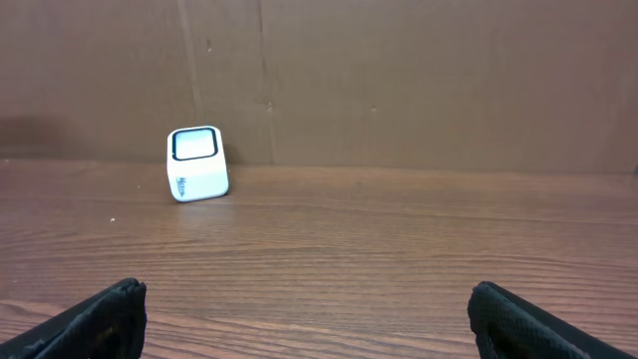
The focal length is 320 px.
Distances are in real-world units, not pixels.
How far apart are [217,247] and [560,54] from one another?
59.4cm

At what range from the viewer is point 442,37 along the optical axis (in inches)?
20.44

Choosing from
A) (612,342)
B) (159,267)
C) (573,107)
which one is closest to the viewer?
(612,342)

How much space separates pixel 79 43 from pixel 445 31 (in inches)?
26.08

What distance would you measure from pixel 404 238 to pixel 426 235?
3.1 cm

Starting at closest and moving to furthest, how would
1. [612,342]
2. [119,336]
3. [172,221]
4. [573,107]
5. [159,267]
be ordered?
[119,336] → [612,342] → [159,267] → [172,221] → [573,107]

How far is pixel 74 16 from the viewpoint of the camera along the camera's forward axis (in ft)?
1.923

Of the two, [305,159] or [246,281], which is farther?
[305,159]

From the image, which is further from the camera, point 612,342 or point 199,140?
point 199,140

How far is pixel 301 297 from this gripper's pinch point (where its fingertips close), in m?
0.257

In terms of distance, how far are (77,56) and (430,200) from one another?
70.5 centimetres

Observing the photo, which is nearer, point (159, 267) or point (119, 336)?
point (119, 336)

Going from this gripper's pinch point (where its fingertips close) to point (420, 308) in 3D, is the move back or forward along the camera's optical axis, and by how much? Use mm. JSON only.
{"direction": "forward", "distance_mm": 224}

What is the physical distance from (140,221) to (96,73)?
1.162 ft

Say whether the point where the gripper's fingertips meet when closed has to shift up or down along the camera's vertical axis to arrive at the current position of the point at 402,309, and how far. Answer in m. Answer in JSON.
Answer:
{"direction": "down", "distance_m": 0.095}

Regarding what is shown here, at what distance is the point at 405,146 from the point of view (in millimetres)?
605

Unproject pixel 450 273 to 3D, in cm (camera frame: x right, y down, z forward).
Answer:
(15.1, 10.7, 36.2)

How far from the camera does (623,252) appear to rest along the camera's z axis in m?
0.385

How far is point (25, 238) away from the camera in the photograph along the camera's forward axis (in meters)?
0.443

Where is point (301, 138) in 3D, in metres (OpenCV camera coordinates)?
(-0.028, -0.077, 0.626)

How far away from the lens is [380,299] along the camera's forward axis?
0.330 meters

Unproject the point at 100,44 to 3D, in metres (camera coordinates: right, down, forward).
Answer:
(-0.406, -0.252, 0.602)

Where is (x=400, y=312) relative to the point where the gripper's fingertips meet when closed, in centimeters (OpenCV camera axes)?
(8.3, 9.7, 22.0)

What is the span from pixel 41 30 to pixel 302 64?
505 mm

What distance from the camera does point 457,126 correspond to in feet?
1.889

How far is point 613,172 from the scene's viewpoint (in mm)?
573

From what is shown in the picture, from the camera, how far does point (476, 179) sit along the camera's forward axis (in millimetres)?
570
